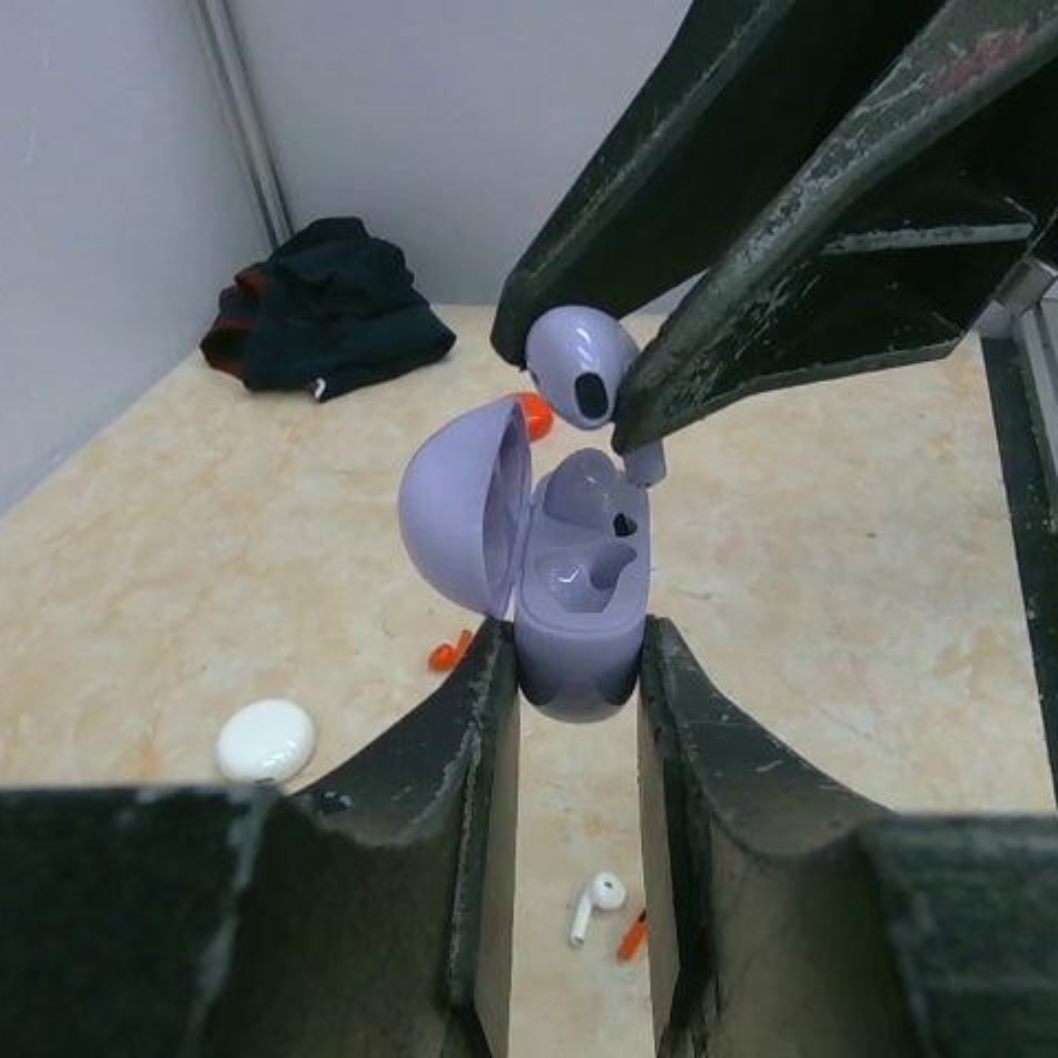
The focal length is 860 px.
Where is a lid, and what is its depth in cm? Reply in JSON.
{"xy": [461, 514], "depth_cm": 12.1}
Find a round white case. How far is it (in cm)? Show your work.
Location: (267, 741)
Edges: (217, 740), (314, 740)
Size in the image = 314 - 217 = 97 px
Actual size ≈ 4.9 cm
Depth = focal length * actual size / size in the image = 860 * 4.9 / 97 = 43.4 cm
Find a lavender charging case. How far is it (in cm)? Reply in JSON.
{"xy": [585, 591], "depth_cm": 12.8}
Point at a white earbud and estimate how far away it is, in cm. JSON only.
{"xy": [600, 900], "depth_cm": 37.0}
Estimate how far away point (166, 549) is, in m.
0.590
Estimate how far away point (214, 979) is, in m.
0.037
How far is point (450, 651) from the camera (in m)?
0.486
